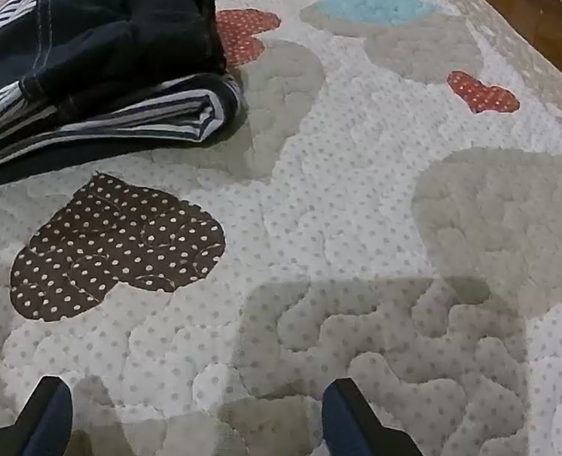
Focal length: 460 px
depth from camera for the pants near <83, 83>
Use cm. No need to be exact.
Around 16 cm.

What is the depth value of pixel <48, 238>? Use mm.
161 mm from the camera.

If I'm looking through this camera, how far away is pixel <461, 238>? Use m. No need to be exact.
I'd estimate 0.17 m.

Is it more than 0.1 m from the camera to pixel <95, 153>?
Yes.

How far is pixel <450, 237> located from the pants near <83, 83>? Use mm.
It comes to 154 mm.

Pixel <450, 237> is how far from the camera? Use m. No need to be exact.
I'd say 0.17 m.

